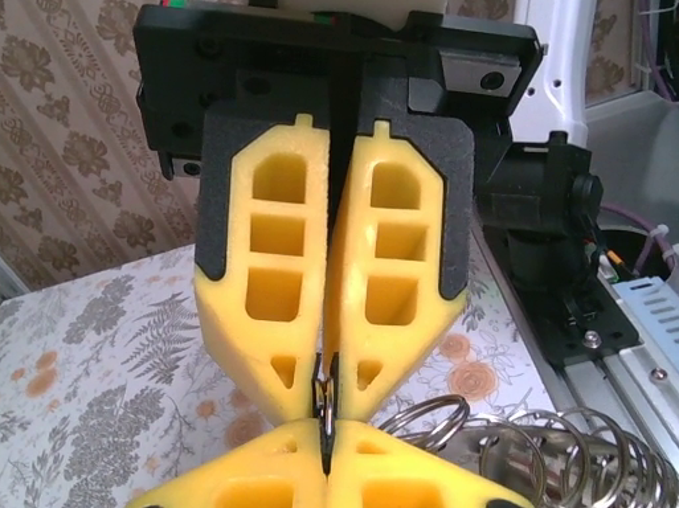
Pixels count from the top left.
i need the depth for point (170, 139)
Measure in inches. -> Approximately 5 inches.
i need the depth for point (168, 267)
Measure in inches. -> Approximately 28 inches.
i need the depth for point (21, 365)
Measure in inches. -> Approximately 25 inches.
i need the depth for point (454, 111)
Measure in inches. -> Approximately 6 inches.
i need the depth for point (151, 184)
Measure in inches. -> Approximately 30 inches.
i need the depth for point (256, 379)
Measure in inches. -> Approximately 4 inches.
